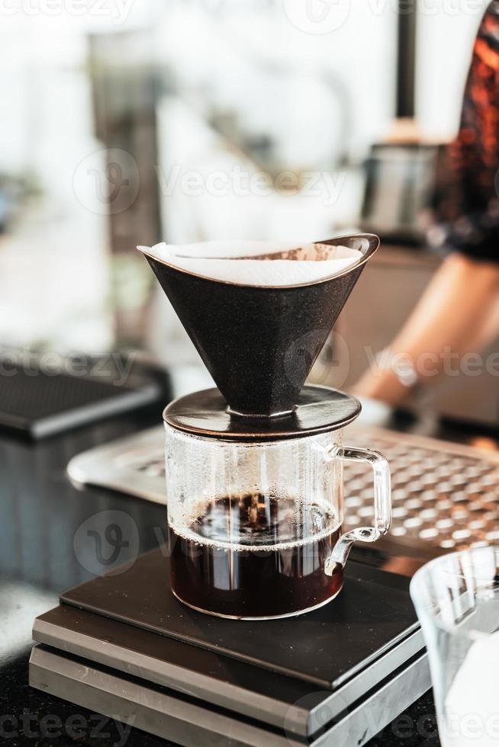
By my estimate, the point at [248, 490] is 76 centimetres from the camera.
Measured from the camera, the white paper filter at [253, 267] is 74 centimetres away.
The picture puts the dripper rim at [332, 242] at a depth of 81 centimetres.
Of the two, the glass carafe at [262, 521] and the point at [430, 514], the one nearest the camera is the glass carafe at [262, 521].
